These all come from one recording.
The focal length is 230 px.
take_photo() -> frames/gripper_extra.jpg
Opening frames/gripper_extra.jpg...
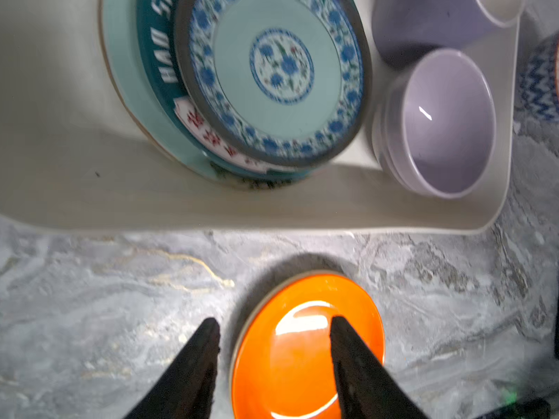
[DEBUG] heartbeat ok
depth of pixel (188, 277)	7.5 in
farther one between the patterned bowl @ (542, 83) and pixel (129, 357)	the patterned bowl @ (542, 83)
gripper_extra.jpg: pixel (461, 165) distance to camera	8.7 in
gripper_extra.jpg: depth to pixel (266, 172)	7.0 in
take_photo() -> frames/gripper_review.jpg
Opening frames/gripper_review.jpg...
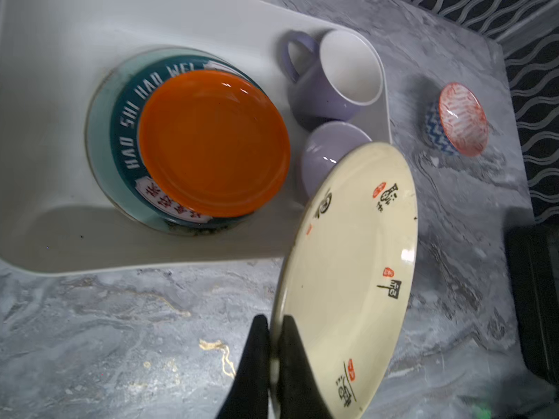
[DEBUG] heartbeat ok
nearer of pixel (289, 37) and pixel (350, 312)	pixel (350, 312)
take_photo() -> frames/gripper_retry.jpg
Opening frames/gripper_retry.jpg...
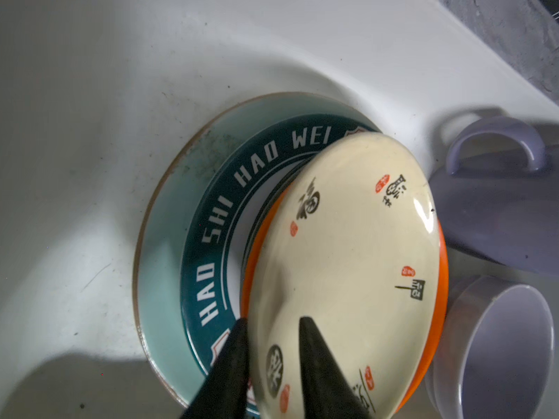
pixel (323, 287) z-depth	4.7 in
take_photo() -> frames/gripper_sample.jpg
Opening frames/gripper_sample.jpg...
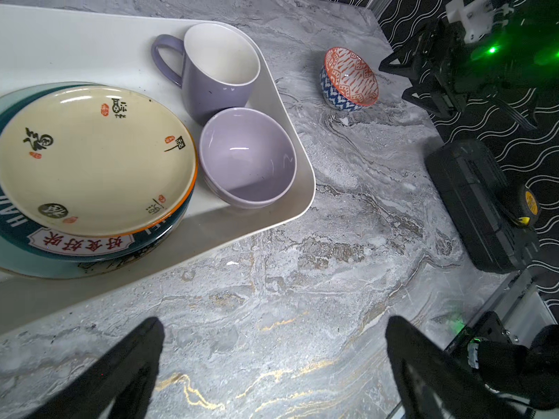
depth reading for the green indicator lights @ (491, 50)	11.0 in
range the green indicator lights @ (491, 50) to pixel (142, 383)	17.0 in
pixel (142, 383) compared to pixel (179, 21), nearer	pixel (142, 383)
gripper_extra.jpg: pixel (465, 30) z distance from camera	7.0 in
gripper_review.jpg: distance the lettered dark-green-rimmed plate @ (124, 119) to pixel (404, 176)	9.8 in
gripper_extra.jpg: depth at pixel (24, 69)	5.6 in
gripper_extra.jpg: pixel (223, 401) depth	8.3 in
